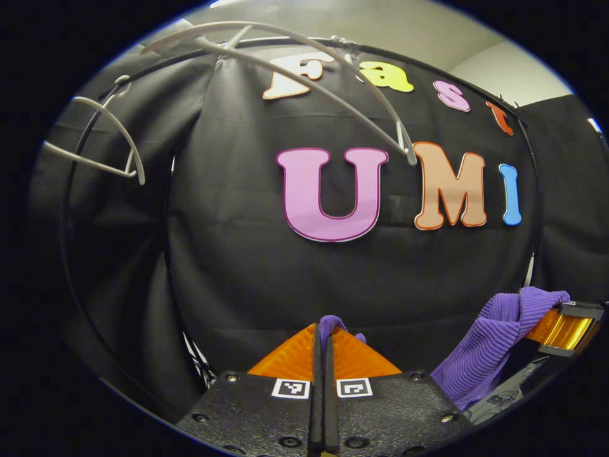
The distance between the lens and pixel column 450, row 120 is 468 mm.
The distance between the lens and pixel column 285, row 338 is 461 mm.
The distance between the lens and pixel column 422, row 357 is 457 mm.
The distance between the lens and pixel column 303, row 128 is 509 mm.
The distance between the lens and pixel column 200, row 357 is 438 mm.
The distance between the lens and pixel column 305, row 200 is 512 mm.
